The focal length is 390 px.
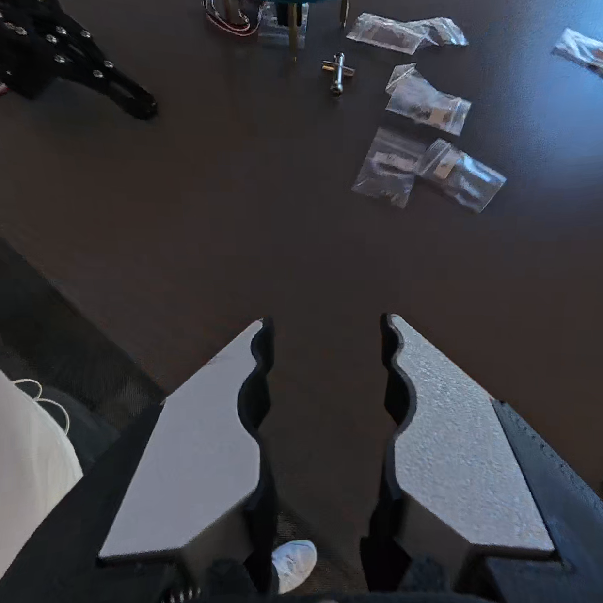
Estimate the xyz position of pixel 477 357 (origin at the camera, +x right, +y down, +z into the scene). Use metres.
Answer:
(0.106, 0.035, 0.224)

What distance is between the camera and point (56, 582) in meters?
0.06

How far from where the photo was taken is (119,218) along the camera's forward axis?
275mm

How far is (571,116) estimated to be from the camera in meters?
0.33

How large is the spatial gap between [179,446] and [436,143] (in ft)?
1.01

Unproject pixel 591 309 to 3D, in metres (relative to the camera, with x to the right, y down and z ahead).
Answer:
(0.189, 0.006, 0.240)

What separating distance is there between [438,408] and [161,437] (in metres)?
0.06

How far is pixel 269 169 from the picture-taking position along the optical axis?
0.977 ft

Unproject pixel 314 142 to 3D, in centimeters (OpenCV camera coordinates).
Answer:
(1.1, -11.6, 31.3)

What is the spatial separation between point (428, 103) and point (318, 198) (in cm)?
13.6

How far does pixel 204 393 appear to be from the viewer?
9.7cm

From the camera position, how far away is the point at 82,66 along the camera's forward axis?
0.990ft

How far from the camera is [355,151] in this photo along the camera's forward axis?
12.17 inches

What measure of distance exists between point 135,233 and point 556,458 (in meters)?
0.26

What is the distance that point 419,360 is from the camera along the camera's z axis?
10.4 centimetres

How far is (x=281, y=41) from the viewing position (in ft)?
1.22
